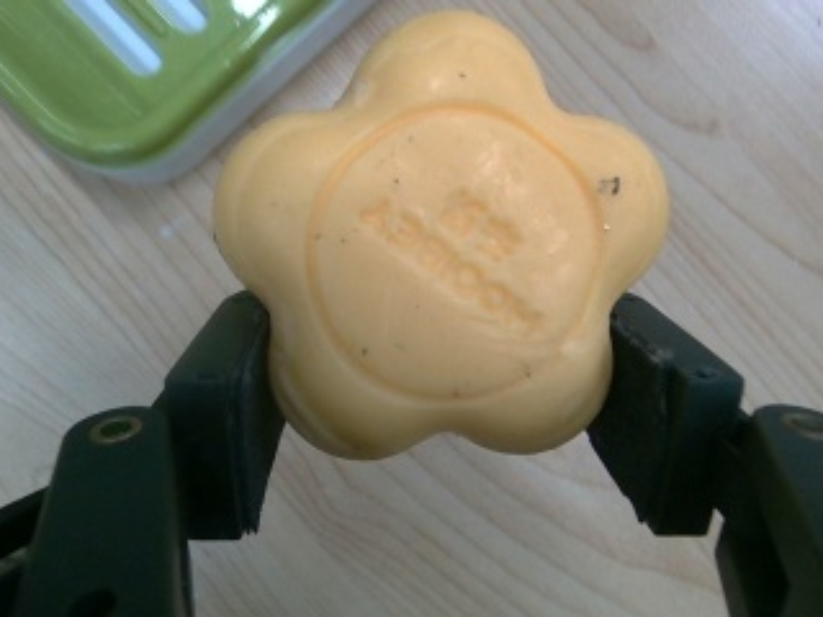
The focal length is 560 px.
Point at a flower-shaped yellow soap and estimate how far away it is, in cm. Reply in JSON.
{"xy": [441, 212], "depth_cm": 6.7}
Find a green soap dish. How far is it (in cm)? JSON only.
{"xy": [132, 78], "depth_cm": 15.3}
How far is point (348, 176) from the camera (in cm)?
6.7
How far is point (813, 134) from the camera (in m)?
0.179
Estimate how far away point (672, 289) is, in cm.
17.6
